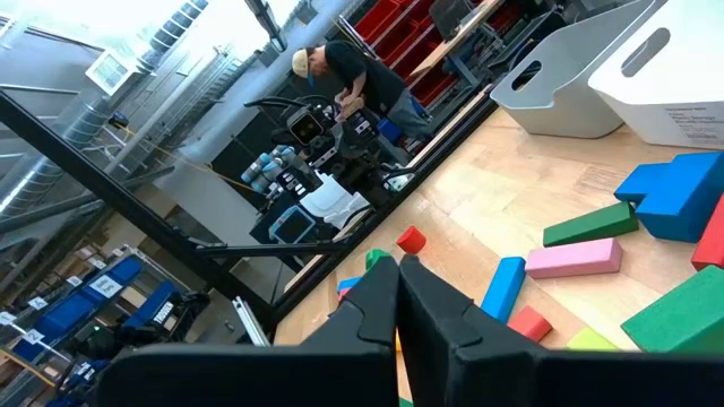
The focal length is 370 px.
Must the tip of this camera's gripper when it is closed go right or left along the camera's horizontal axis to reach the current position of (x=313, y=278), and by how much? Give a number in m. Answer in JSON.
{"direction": "left", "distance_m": 0.122}

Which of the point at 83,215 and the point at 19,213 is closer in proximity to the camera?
the point at 19,213

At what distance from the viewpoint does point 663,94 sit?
35.8 cm

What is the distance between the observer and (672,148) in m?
0.328

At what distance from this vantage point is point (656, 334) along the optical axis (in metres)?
0.205

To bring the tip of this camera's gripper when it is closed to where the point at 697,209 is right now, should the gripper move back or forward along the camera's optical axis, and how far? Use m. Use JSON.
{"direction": "forward", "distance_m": 0.141}

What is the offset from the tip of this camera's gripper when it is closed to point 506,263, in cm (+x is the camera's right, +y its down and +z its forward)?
(13.2, 3.9, 25.7)

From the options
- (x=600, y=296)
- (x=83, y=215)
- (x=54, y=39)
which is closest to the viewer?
(x=600, y=296)

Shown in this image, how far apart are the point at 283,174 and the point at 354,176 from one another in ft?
0.566

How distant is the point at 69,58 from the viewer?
3.313 m

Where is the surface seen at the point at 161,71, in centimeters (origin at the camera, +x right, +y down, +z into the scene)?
(-217.8, -145.3, 390.3)

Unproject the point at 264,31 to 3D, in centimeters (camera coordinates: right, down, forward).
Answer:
(-123.0, -216.7, 448.7)

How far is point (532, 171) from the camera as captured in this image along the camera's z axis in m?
0.483

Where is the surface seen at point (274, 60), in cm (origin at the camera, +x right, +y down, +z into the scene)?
(-113.8, -186.0, 463.2)

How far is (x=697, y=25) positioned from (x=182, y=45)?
439.2 centimetres

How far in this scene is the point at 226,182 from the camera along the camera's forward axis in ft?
15.174

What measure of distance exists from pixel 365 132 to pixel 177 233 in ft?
1.482

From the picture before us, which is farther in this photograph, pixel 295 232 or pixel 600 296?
pixel 295 232

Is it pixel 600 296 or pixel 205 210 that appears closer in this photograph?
pixel 600 296

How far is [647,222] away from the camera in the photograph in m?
0.272

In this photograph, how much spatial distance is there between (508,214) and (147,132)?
4521 millimetres

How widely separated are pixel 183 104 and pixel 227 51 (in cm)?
82.5

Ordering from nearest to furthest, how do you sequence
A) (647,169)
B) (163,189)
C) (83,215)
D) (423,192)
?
(647,169) → (423,192) → (83,215) → (163,189)

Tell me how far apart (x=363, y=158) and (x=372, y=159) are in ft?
0.081

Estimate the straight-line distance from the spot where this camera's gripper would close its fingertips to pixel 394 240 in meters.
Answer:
0.563

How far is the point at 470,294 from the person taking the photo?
398mm

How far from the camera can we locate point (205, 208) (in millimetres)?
4699
